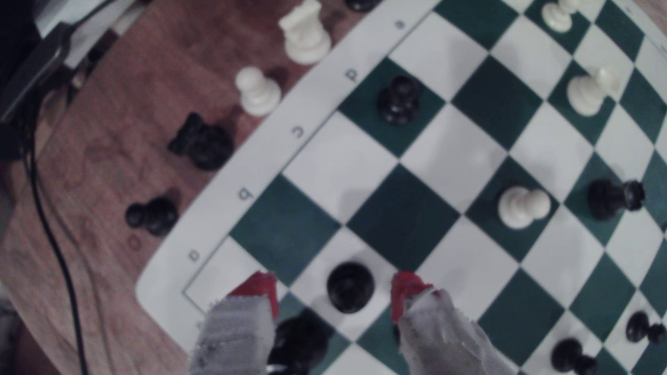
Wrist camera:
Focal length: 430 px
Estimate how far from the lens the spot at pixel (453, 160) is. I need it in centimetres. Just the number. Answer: 18.8
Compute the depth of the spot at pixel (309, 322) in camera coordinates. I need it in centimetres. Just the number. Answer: 18.0
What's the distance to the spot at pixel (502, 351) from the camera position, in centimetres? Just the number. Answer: 17.7
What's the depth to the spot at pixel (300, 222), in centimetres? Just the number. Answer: 18.5
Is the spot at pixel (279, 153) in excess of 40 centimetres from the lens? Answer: Nope
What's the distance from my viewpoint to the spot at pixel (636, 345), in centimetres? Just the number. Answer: 17.5
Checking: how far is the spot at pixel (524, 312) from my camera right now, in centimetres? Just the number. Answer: 17.9
